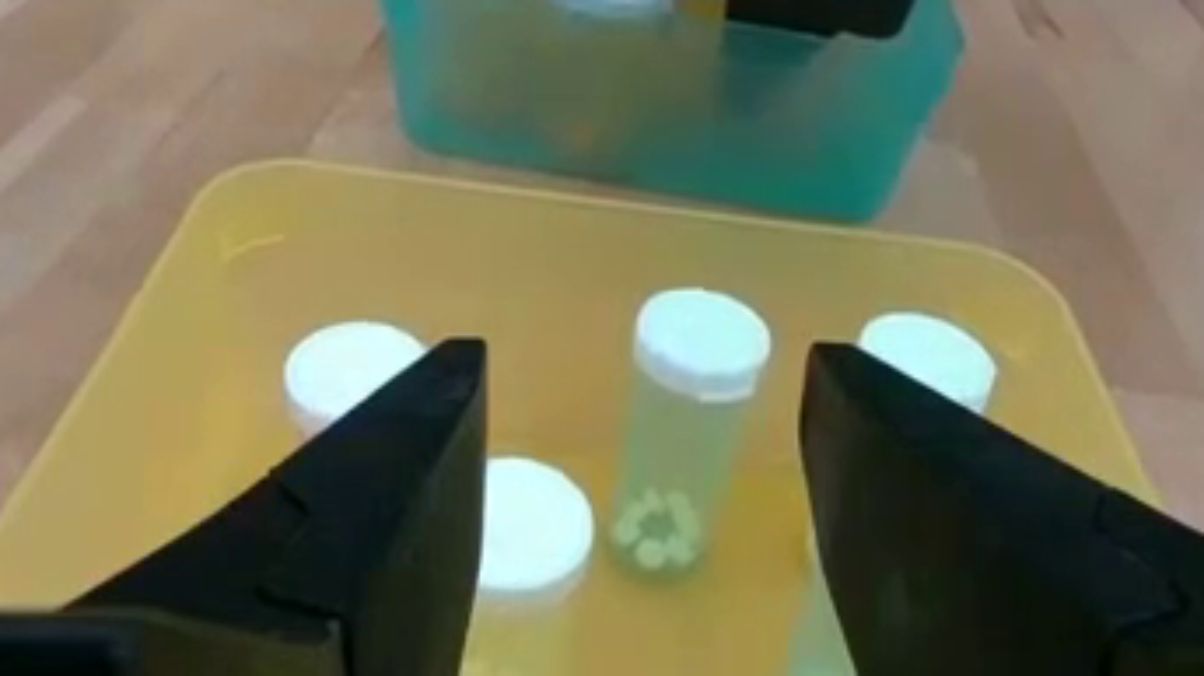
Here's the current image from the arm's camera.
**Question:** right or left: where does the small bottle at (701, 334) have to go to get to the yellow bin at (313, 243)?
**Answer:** left

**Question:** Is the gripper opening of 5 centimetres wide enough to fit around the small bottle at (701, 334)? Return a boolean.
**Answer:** true

